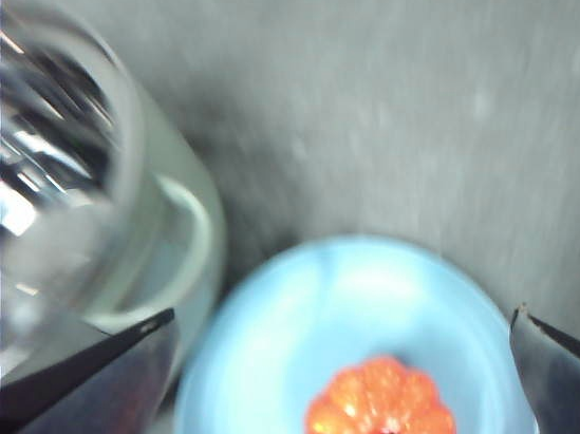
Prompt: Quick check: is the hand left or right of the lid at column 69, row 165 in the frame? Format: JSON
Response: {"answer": "right"}

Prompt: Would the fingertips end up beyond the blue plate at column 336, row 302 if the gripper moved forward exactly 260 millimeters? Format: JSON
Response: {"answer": true}

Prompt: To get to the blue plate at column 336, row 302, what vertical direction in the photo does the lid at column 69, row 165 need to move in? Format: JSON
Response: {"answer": "down"}

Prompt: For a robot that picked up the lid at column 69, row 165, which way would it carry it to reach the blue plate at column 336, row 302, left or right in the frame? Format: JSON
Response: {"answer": "right"}

